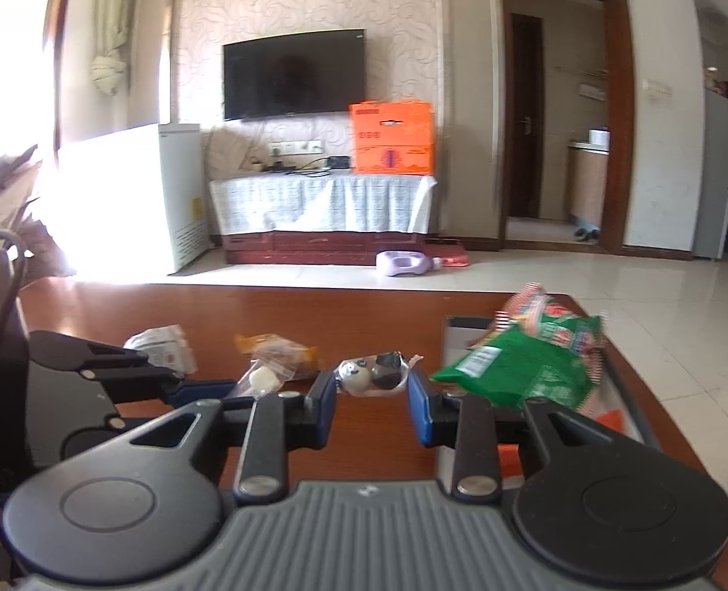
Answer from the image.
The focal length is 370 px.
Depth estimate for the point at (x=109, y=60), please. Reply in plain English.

Looking through the camera, the point at (x=109, y=60) is about 1.76 m away.

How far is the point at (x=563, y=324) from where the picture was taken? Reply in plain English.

The point at (x=563, y=324) has a depth from the camera of 0.32 m.

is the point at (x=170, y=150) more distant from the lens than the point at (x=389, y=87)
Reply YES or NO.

NO

